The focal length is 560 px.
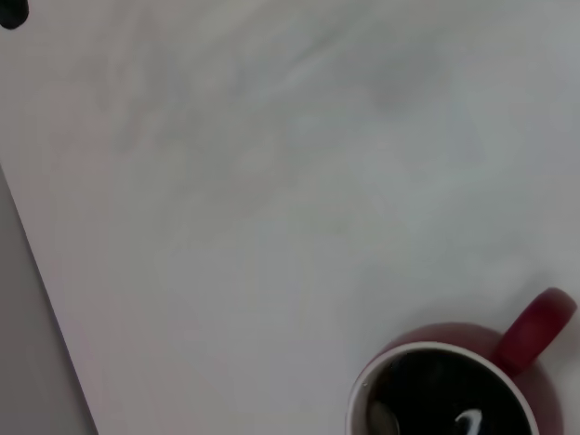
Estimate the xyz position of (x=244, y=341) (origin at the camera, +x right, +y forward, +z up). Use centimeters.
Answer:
(-3.0, 37.1, -8.2)

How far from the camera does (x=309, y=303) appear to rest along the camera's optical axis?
0.356m

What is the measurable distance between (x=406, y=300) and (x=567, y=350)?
8.5 cm

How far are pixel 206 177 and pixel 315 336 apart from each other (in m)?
0.138

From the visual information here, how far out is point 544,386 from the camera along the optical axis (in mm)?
296

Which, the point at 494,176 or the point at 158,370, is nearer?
the point at 494,176

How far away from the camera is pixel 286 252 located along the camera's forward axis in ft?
1.208

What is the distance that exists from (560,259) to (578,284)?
15 mm

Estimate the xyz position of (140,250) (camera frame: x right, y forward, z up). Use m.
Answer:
(-0.110, 0.417, -0.024)

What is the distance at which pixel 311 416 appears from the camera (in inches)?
13.57

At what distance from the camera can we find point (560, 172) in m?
0.310

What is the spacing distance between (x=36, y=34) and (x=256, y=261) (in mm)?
301

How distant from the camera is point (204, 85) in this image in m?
0.416

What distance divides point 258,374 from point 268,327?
0.098 ft

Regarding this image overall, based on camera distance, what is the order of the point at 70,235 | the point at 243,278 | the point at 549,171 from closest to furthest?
the point at 549,171
the point at 243,278
the point at 70,235

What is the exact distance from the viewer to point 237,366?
14.57 inches

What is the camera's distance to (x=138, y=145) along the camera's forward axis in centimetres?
43.3

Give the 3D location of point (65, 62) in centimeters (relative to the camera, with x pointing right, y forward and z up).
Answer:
(-18.8, 47.8, 13.0)

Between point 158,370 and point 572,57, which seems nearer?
point 572,57

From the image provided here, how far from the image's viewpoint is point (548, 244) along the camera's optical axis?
0.306 meters

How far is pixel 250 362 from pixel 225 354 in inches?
0.76

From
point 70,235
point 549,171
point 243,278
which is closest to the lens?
point 549,171

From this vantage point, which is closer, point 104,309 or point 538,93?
point 538,93
